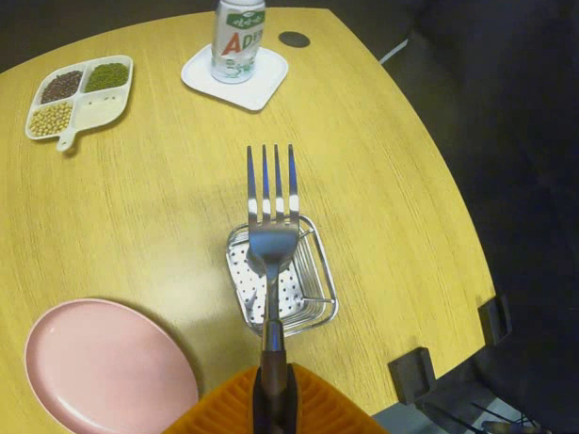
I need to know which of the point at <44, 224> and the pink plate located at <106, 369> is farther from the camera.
the point at <44, 224>
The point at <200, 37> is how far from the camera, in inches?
17 inches
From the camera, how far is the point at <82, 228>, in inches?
11 inches
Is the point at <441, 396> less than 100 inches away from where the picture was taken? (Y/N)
Y
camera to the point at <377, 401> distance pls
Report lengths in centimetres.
30 centimetres
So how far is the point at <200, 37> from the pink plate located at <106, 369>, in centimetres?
58 centimetres
